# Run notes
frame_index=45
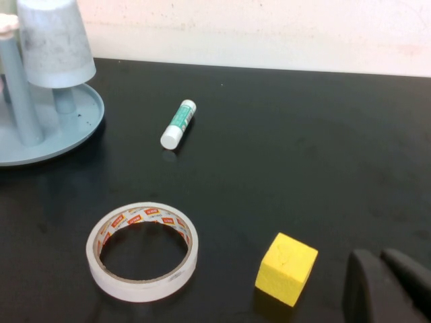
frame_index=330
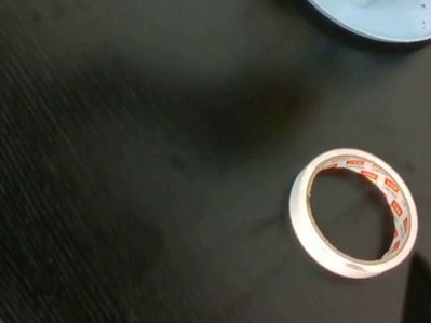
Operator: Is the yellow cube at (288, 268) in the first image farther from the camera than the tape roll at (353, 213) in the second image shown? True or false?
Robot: false
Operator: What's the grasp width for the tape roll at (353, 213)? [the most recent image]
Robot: roughly 3.6 in
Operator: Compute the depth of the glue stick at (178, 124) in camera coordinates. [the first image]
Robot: roughly 18.9 in
